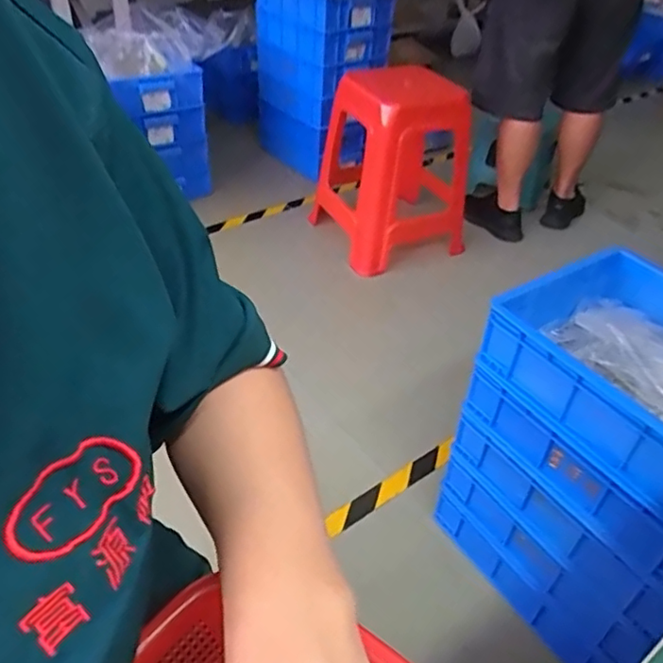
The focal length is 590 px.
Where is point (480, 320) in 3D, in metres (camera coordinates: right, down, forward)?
(0.444, -0.032, 1.767)

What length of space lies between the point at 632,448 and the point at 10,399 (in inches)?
27.50

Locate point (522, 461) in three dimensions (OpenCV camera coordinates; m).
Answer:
(0.279, 0.189, 0.863)

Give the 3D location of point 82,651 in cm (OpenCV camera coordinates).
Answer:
(-8.1, 10.4, 19.3)

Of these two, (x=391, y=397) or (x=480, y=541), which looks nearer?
(x=480, y=541)

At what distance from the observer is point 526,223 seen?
6.459ft

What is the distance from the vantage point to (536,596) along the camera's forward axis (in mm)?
929

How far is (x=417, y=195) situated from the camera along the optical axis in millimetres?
1916

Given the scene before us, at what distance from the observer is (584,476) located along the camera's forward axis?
0.773 metres

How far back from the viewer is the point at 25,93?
7.09 inches

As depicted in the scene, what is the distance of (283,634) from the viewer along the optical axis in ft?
0.672

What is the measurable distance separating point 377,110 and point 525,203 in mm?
683

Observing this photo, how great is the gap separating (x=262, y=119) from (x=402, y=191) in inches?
25.39

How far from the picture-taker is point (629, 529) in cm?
74.1

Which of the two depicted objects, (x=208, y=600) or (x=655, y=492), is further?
(x=655, y=492)

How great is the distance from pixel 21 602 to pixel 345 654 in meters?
0.108

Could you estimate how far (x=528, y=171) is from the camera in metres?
1.849

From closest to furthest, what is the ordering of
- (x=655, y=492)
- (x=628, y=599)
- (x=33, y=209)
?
(x=33, y=209)
(x=655, y=492)
(x=628, y=599)

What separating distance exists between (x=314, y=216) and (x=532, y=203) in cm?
70.1

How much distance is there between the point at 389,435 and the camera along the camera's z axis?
1916 mm

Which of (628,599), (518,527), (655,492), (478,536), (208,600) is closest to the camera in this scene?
(208,600)

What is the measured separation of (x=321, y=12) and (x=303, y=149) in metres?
0.443

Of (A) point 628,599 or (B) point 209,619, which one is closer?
(B) point 209,619
